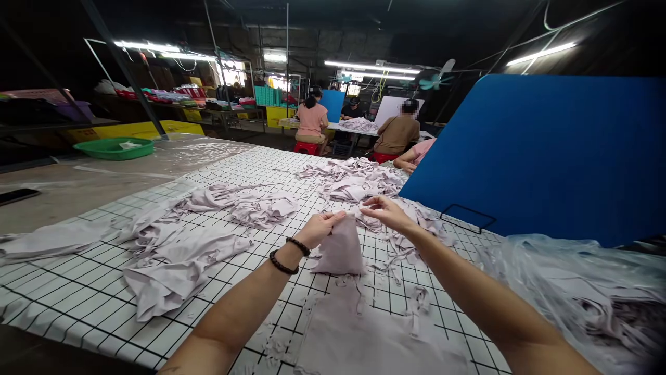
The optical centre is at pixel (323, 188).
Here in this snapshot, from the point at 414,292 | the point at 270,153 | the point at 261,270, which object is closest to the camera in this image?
the point at 261,270

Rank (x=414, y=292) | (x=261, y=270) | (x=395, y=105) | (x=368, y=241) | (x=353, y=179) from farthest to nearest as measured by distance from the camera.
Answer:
(x=395, y=105) > (x=353, y=179) > (x=368, y=241) > (x=414, y=292) > (x=261, y=270)

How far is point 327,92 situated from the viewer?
2077 millimetres

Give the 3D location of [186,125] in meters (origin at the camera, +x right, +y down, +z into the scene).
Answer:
(-1.395, -0.861, 1.672)

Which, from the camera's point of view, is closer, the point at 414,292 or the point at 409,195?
the point at 414,292

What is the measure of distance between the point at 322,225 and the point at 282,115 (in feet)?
16.144

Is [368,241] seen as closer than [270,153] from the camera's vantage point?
Yes

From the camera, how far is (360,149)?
3.535m

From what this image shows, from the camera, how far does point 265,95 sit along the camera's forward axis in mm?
4315

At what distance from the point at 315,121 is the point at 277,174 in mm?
1570

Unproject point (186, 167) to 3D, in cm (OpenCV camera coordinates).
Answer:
(-72.0, -14.8, 86.3)

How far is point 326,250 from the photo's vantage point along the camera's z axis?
384 millimetres

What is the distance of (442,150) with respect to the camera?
0.601 metres

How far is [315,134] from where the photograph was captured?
2234 mm

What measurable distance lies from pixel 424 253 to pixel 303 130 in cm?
228.3

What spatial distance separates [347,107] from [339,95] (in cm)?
137.4

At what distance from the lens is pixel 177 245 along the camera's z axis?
449mm

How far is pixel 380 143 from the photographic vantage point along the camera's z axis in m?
2.155

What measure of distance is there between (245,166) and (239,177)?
15.3 cm

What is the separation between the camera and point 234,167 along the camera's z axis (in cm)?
92.5

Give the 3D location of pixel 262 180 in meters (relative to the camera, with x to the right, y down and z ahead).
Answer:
(-0.306, -0.054, 0.834)

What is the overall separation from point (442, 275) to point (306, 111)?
7.451 ft
